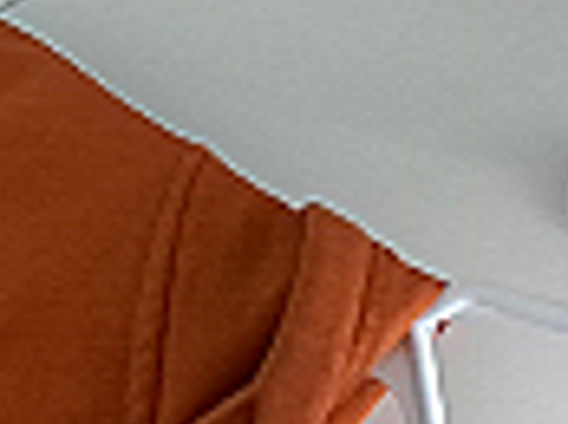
1. Need depth of the spot at (427, 192) from the camera. Report lengths in inches. A rough figure will do.
10 inches.
2. What's the z-distance of the spot at (264, 88) from the camera (inches)? A rough figure will do.
11 inches.
3. Along the viewing direction, how far away is the spot at (486, 414) (inches)? A rough figure will do.
9 inches.
4. What depth does the camera see the spot at (401, 212) at (inches)? A rough figure will do.
10 inches.
